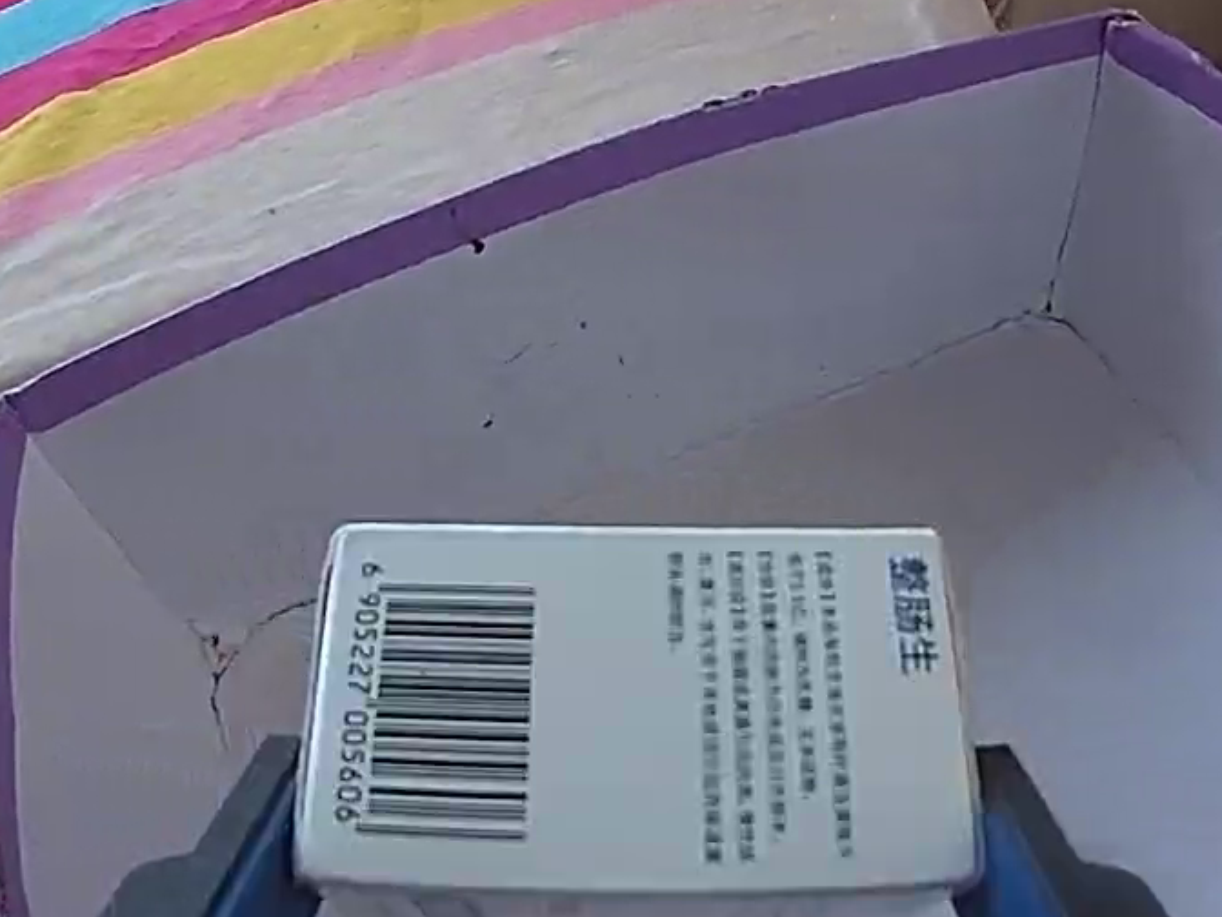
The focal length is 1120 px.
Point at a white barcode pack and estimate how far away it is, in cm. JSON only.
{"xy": [557, 728], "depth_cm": 10.0}
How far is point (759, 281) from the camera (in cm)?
28.4
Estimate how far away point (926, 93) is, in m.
0.255
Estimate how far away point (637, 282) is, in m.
0.268
